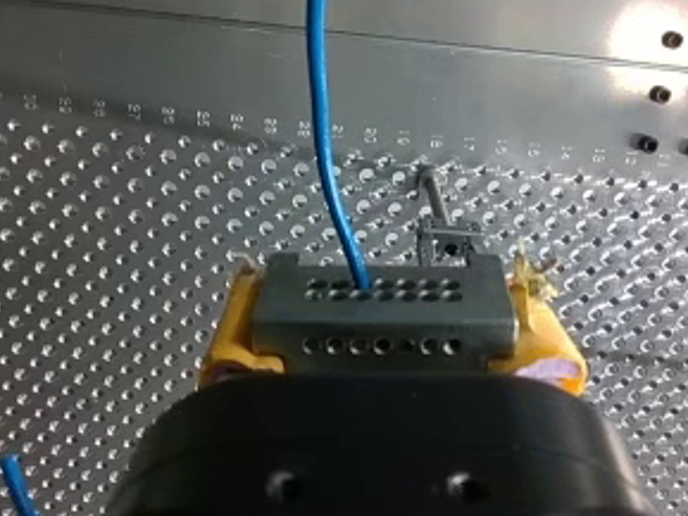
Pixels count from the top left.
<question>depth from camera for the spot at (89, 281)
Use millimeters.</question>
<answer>473 millimeters</answer>
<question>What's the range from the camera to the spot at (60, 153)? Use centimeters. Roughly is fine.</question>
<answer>44 centimeters</answer>
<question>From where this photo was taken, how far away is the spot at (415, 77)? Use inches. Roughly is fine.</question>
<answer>16 inches</answer>
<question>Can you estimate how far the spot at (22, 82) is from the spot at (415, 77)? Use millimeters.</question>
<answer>226 millimeters</answer>
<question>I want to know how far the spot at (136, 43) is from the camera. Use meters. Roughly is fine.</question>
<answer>0.41 meters</answer>
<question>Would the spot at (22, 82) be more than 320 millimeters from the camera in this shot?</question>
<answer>yep</answer>
